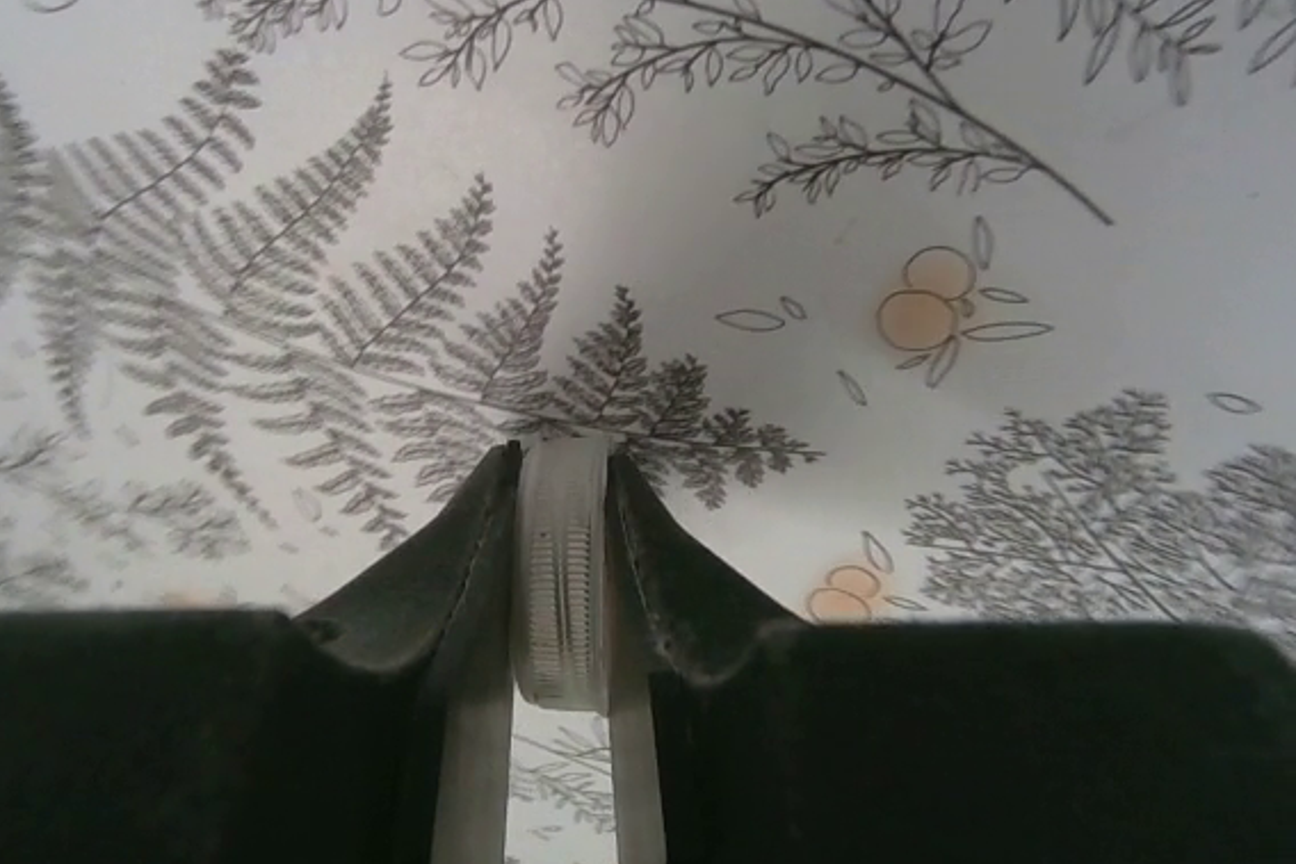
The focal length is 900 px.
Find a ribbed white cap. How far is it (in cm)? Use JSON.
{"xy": [564, 584], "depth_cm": 13.0}
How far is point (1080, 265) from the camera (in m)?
0.111
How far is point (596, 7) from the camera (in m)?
0.109
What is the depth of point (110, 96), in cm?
13.6
